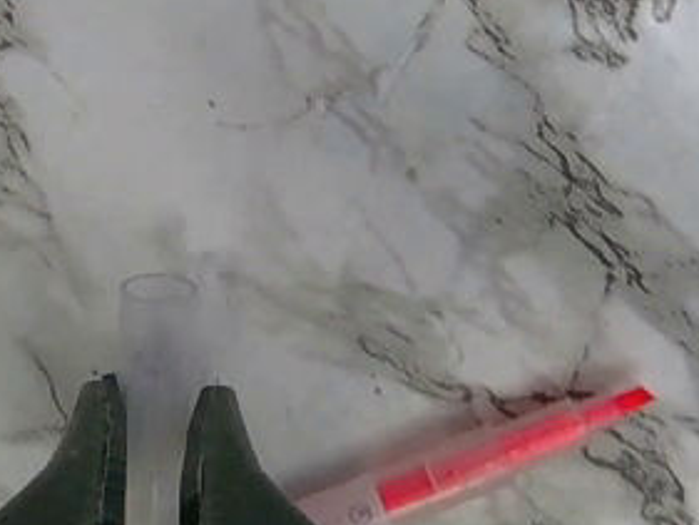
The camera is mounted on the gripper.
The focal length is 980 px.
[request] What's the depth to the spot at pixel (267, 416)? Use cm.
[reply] 16.1
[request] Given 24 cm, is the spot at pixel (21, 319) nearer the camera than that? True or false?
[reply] true
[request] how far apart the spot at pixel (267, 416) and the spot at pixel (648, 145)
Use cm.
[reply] 7.2
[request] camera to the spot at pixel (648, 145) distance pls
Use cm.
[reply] 15.3
